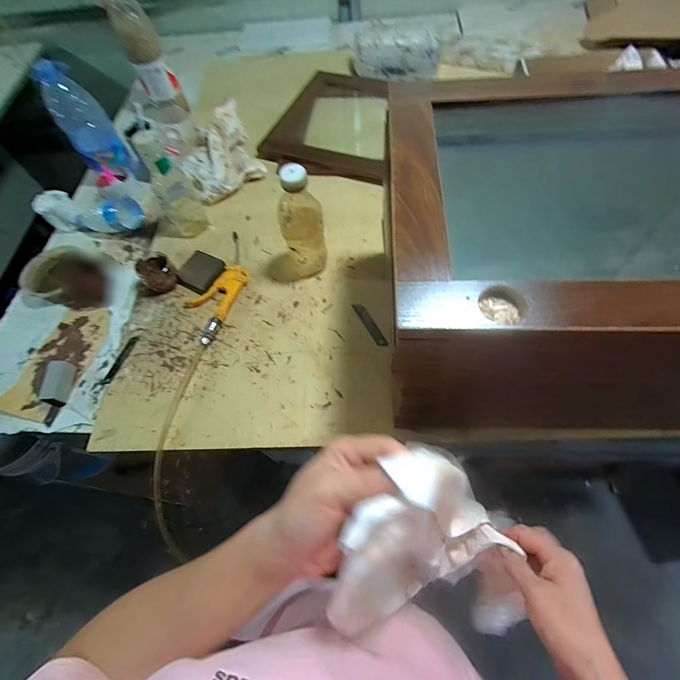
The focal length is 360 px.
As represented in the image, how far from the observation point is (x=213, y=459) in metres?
1.419

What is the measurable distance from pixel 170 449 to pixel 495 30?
1.455 metres

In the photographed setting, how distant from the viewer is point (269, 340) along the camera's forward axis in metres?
0.623

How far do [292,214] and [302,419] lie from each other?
0.322 m

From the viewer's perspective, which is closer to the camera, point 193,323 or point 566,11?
point 193,323

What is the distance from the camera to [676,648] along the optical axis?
1.045m

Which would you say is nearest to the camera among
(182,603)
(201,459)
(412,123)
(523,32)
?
(182,603)

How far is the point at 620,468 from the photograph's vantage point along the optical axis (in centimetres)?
121.7

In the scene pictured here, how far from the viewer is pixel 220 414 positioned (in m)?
0.566

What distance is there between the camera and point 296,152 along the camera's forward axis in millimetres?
877

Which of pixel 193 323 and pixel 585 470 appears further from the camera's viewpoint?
pixel 585 470

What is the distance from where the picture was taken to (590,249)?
305mm

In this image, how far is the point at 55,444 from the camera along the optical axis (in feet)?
3.648

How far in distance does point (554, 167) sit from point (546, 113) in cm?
10.4

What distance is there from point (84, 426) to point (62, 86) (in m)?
0.667

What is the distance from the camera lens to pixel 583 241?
12.19 inches

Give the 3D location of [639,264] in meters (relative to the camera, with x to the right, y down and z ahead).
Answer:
(0.243, -0.061, 0.290)

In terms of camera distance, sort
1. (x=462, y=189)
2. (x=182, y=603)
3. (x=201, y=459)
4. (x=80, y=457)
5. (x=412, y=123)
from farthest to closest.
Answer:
(x=201, y=459)
(x=80, y=457)
(x=412, y=123)
(x=462, y=189)
(x=182, y=603)

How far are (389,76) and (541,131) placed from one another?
76.5 centimetres

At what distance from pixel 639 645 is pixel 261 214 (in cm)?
162.8

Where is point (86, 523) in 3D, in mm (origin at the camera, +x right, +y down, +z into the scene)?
(-1046, 756, 1476)

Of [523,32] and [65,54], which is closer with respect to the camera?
[523,32]

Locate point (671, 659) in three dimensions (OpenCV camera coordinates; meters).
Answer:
(0.963, 0.930, 1.039)
